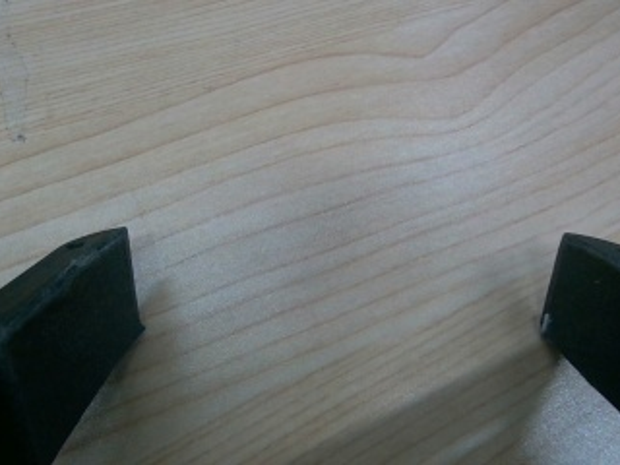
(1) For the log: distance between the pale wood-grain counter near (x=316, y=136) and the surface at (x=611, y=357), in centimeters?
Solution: I get 8.5 cm.
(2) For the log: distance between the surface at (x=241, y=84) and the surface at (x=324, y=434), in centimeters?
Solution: I get 10.0 cm.
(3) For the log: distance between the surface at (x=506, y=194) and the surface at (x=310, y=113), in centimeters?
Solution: I get 5.9 cm.
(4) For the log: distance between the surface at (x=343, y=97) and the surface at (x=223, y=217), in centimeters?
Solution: I get 5.2 cm.
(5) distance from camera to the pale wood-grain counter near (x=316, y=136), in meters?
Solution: The camera is 0.121 m from the pale wood-grain counter near (x=316, y=136).
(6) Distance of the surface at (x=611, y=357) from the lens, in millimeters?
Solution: 73 mm, roughly.
